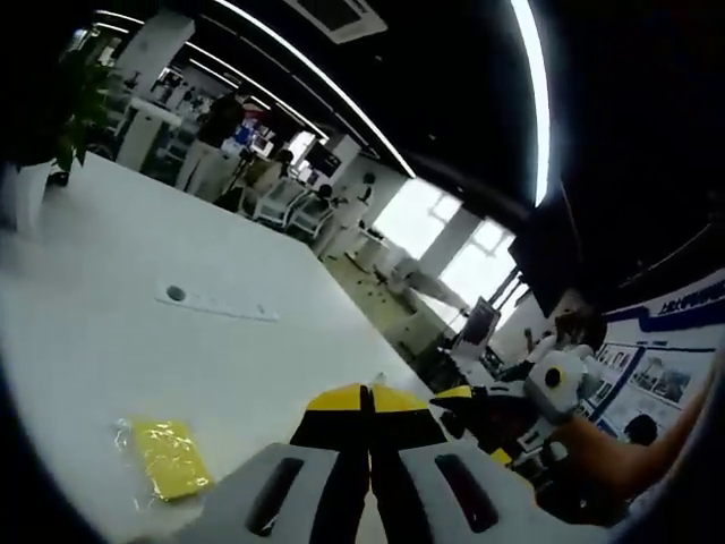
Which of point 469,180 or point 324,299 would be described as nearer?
point 324,299

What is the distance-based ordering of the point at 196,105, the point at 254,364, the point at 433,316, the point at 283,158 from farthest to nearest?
the point at 196,105 → the point at 283,158 → the point at 433,316 → the point at 254,364

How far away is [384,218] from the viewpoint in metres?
5.71

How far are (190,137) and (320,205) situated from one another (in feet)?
6.55

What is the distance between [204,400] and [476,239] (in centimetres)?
519.7

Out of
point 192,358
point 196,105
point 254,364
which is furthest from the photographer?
point 196,105

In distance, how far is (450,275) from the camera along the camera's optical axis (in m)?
4.79

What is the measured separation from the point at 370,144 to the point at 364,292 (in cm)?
412.9

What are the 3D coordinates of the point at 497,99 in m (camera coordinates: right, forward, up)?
(1.451, 1.847, 1.927)

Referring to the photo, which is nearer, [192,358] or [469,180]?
[192,358]

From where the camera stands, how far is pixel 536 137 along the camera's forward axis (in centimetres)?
148.8

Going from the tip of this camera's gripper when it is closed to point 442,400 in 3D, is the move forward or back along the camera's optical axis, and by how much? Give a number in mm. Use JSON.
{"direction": "forward", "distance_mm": 104}

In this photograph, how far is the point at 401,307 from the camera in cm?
460.0

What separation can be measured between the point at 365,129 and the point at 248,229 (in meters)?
5.37

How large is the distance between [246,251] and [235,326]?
374 millimetres

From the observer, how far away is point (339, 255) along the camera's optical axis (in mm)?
4642

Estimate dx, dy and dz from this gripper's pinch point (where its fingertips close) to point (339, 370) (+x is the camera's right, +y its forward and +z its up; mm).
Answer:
(-64, 412, -181)

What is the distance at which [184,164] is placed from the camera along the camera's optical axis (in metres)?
1.83

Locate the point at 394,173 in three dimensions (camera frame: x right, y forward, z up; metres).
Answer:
(0.711, 5.853, 2.561)

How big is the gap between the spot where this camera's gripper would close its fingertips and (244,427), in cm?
27.4

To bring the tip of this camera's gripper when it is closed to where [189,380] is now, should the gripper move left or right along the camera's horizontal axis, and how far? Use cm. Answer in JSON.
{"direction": "left", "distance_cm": 25.5}

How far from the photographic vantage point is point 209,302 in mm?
414

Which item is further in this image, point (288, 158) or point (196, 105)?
point (196, 105)

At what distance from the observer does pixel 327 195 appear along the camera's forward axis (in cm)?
311.9

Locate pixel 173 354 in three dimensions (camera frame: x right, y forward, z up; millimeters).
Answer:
(-295, 261, -124)

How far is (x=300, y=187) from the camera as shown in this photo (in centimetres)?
256.5

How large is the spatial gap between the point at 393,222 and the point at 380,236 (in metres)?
0.54
